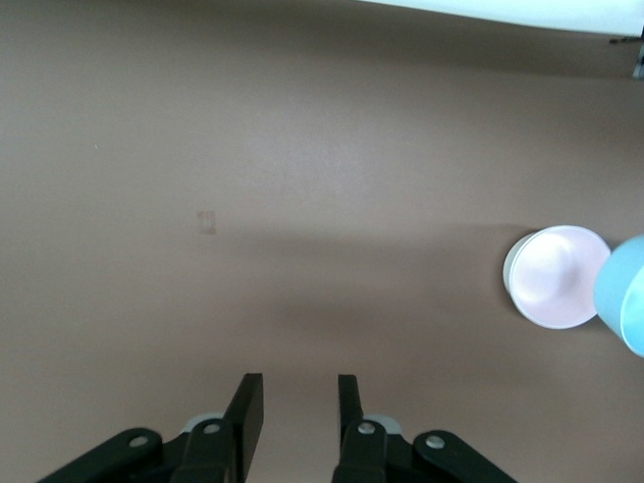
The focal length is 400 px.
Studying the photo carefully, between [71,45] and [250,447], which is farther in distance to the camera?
[71,45]

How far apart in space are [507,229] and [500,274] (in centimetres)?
5.7

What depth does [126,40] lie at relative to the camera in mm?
471

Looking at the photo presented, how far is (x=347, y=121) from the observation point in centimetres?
47.7

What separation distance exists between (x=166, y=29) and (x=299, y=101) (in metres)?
0.18

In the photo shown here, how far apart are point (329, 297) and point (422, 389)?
17.4cm

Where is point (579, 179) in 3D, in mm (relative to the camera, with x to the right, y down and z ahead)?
(315, -75, 479)

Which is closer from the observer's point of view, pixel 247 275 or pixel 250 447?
pixel 250 447

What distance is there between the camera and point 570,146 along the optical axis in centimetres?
47.5

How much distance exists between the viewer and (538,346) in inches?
19.87

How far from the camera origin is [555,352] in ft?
1.66

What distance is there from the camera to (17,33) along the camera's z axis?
47.2cm

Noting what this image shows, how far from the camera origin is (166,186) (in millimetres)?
489

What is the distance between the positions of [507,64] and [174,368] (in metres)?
0.56

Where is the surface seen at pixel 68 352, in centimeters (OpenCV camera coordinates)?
(-33.3, 14.6, 51.5)

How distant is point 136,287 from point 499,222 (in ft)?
1.53

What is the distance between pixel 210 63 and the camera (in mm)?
472

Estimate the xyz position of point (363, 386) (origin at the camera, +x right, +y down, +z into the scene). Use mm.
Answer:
(54, 190, 513)

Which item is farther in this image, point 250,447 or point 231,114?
point 231,114

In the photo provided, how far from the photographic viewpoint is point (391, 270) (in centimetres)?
49.7

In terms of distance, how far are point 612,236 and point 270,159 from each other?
0.44 meters
